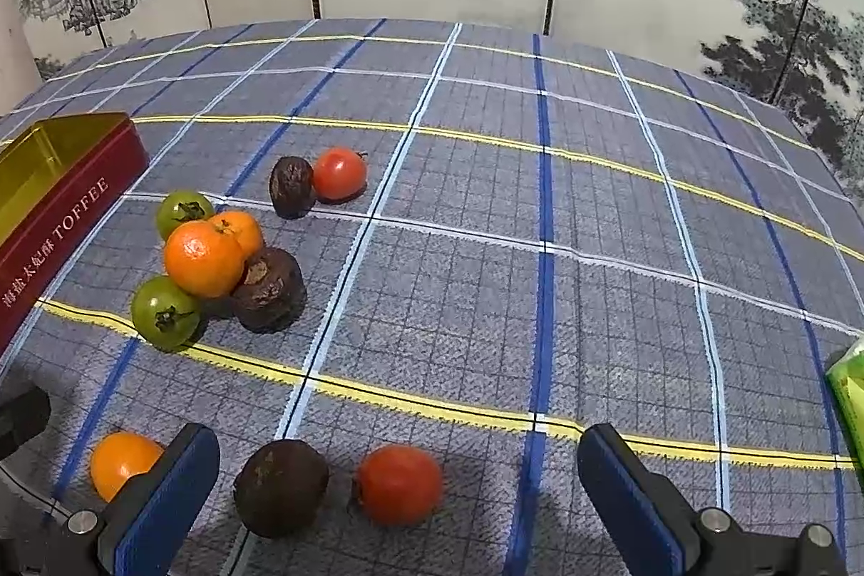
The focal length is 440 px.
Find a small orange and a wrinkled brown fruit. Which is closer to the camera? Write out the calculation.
Small orange: pixel (123, 464), depth ~ 14.0 cm
Wrinkled brown fruit: pixel (269, 289), depth ~ 19.1 cm
Comparison: 14.0 < 19.1
Closer to the camera: small orange
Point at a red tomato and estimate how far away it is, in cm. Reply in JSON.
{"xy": [399, 483], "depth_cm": 14.2}
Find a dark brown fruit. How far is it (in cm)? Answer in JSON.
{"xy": [281, 487], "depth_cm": 13.9}
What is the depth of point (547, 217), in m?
0.260
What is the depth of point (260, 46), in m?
0.474
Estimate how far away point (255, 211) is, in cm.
26.8
